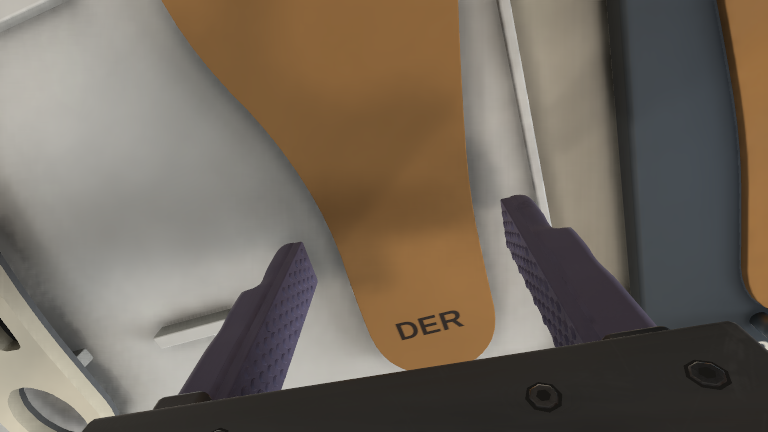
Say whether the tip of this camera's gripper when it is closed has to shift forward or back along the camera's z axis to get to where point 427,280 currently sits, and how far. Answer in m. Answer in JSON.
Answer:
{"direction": "forward", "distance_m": 0.023}

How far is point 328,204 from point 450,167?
0.169ft

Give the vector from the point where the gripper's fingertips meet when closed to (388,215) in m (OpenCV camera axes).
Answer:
(-0.006, -0.010, 0.010)

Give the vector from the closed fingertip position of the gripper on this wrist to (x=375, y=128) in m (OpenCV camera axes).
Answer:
(-0.011, -0.043, -0.006)

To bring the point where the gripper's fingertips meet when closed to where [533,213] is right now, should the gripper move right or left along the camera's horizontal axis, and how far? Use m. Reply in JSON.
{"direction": "right", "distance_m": 0.040}

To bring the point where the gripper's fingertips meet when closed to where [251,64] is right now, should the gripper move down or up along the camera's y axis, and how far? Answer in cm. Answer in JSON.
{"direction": "up", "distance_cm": 6.4}

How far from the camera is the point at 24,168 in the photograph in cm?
17.3

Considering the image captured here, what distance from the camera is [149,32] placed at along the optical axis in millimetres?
147

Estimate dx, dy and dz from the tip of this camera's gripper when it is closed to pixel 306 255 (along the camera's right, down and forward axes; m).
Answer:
(-0.038, 0.005, 0.002)

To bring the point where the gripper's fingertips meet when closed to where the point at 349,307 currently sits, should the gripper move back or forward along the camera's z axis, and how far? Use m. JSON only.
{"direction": "forward", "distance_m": 0.047}

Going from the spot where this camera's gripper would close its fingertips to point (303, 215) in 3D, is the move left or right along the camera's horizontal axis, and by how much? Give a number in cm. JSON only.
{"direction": "left", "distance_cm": 4.4}

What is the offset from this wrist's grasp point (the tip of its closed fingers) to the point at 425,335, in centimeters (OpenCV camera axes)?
(1.3, 4.8, 3.6)

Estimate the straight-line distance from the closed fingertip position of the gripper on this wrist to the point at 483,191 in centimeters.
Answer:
4.5

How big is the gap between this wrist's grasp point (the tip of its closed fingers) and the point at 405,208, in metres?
0.016

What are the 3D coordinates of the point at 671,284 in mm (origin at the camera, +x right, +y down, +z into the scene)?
(130, 31, 176)

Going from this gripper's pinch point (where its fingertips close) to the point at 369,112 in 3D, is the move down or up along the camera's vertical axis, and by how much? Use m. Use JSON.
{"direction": "up", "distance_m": 0.049}

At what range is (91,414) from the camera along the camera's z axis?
21.4 centimetres

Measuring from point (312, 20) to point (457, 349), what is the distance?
157 millimetres

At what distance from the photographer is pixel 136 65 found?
152 mm

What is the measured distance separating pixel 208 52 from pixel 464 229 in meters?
0.117
